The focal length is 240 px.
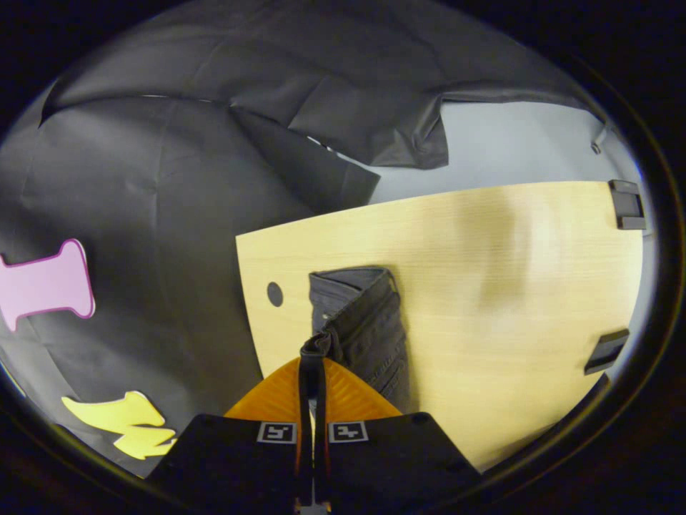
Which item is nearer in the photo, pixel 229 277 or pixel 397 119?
pixel 229 277

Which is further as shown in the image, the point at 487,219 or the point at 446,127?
the point at 446,127

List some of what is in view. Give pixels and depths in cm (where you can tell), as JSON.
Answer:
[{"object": "dark grey jeans", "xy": [367, 325]}, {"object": "light wooden table", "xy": [494, 286], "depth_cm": 21.4}]

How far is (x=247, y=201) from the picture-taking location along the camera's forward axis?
1.808 feet

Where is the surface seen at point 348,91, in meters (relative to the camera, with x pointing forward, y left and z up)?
(0.628, -0.050, 0.681)

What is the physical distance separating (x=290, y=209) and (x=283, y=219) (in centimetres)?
4.5

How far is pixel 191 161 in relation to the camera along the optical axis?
0.424m

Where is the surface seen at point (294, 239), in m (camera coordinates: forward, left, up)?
(0.417, 0.090, 0.039)

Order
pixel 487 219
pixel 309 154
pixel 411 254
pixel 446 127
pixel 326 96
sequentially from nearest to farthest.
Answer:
1. pixel 487 219
2. pixel 411 254
3. pixel 326 96
4. pixel 309 154
5. pixel 446 127

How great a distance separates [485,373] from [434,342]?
9.4 cm

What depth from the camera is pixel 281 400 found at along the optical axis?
0.082 metres

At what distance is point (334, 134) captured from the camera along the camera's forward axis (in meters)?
0.826

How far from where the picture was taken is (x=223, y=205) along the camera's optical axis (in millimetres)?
502

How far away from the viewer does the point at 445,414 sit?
0.254m

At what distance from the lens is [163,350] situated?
1.208ft

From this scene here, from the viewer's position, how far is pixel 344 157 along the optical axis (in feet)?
3.408

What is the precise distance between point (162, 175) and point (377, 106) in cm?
85.4

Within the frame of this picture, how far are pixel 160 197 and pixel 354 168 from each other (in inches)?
35.13
